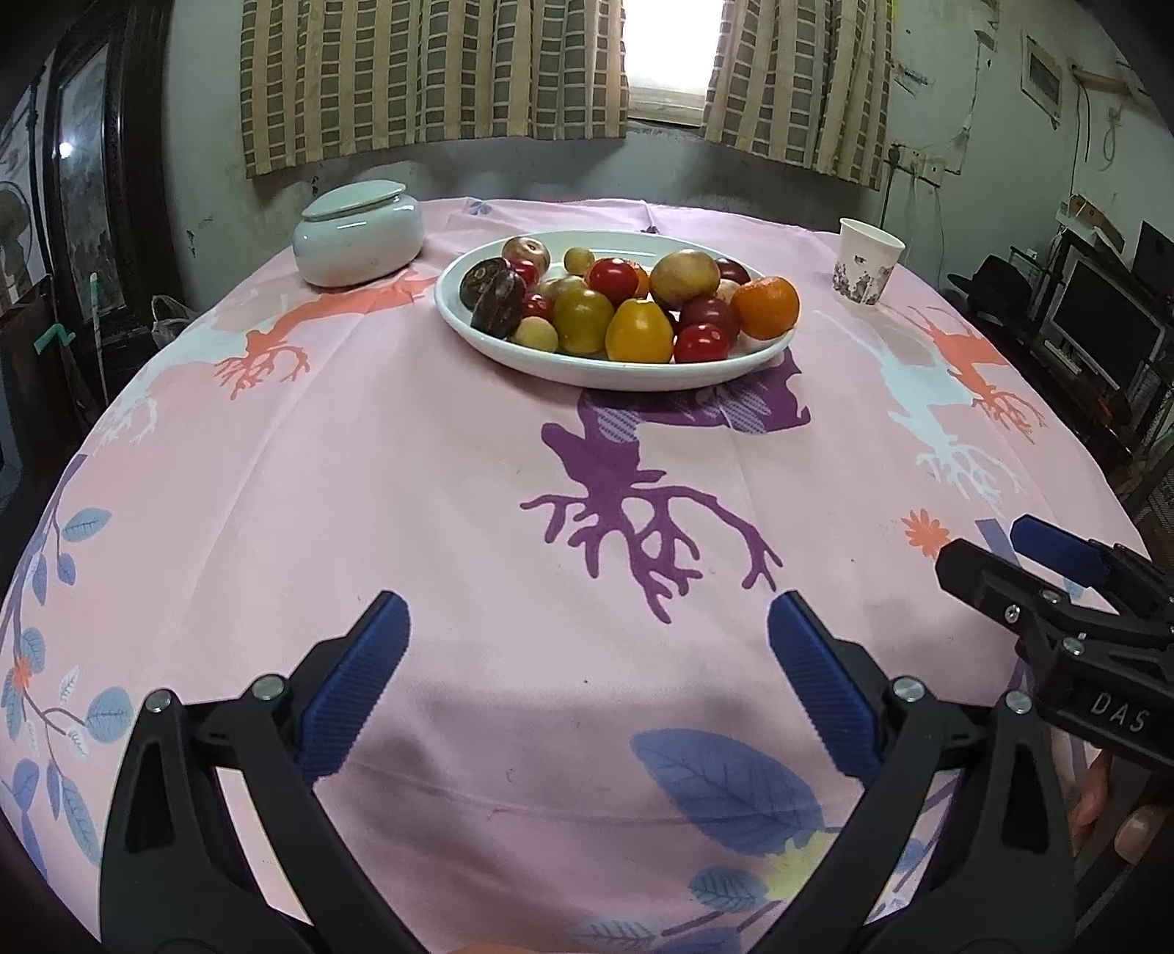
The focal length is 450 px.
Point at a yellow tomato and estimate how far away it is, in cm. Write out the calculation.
Position in the image: (639, 332)
Endpoints: (606, 331), (673, 331)
Span in pixels = 673 − 606 = 67 px
Real span ≈ 3.6 cm
Depth = focal length × real span / span in pixels = 450 × 3.6 / 67 = 24.2 cm
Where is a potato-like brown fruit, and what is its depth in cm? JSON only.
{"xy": [684, 276], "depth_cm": 24.5}
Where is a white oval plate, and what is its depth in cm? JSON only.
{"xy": [514, 353], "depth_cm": 21.9}
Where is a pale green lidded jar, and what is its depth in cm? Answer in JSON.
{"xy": [358, 233], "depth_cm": 32.8}
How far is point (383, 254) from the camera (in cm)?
35.5
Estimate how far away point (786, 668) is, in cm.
9.7
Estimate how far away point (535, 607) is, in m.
0.159
